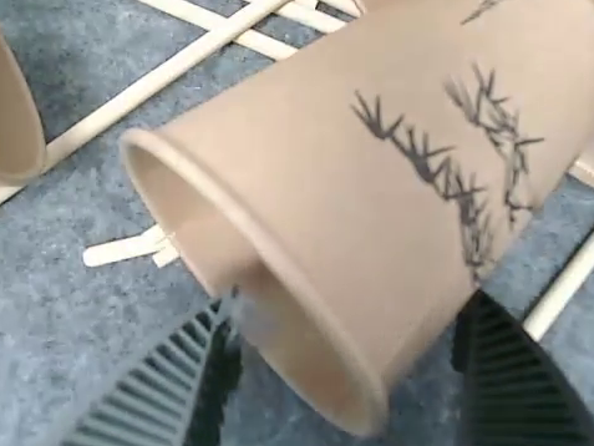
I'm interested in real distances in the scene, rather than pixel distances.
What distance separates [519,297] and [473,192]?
0.266ft

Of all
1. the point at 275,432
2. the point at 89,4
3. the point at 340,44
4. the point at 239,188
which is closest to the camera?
the point at 239,188

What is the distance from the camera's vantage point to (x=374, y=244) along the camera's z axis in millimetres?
87

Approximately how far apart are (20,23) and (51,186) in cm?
5.5

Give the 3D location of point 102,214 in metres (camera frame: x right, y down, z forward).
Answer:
(-0.056, -0.002, 0.161)

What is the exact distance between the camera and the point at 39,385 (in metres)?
0.149

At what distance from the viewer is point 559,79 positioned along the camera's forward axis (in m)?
0.111

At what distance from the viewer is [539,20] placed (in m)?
0.113

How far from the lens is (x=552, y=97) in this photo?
11.0cm

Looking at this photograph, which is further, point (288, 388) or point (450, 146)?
point (288, 388)

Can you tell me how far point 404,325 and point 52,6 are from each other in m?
0.153

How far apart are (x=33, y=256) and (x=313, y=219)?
107 millimetres

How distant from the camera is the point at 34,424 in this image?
146 mm

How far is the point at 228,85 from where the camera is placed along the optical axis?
0.570ft

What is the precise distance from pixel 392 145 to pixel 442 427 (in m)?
0.093

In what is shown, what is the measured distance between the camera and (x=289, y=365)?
0.433 feet

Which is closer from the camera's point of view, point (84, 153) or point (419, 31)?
point (419, 31)

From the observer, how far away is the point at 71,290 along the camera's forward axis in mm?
155

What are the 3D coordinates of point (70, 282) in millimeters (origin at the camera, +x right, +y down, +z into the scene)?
(-63, 16, 156)

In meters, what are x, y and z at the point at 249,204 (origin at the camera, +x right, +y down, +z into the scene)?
(-0.007, -0.003, 0.080)

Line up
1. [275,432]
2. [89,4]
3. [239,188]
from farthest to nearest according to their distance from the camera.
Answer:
1. [89,4]
2. [275,432]
3. [239,188]

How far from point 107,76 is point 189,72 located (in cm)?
2.5

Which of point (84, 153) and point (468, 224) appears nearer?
point (468, 224)
